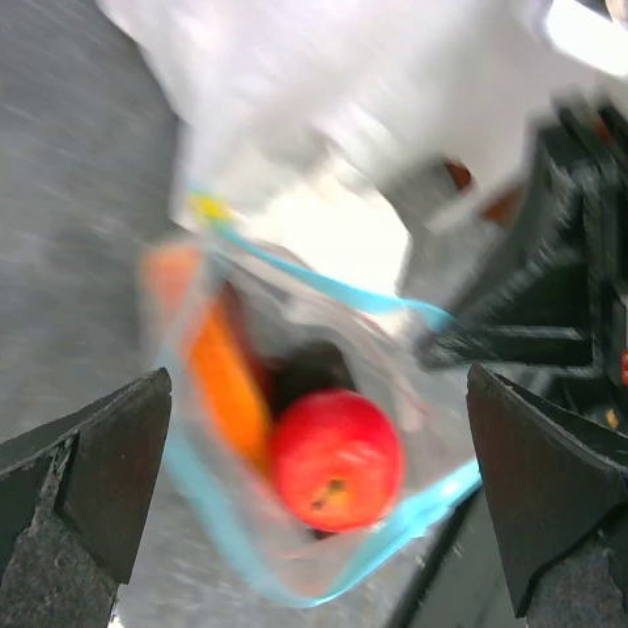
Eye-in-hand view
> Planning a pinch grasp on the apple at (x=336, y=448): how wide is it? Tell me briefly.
Roughly 7.4 centimeters.
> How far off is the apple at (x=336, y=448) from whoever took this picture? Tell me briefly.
Close to 28.0 centimeters.
